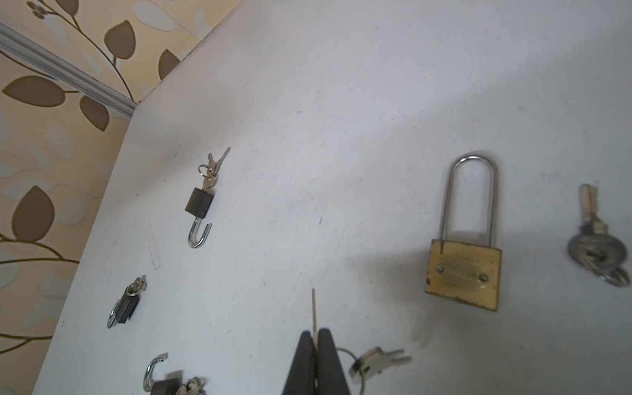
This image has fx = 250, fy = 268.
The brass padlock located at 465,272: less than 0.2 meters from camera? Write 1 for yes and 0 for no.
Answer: 1
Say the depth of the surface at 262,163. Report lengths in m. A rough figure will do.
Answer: 0.25 meters
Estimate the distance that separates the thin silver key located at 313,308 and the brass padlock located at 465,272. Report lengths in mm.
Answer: 86 millimeters
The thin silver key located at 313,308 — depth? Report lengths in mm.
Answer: 153 millimeters
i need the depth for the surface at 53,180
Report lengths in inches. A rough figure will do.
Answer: 22 inches
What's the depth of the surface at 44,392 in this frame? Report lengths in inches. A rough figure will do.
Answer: 15 inches
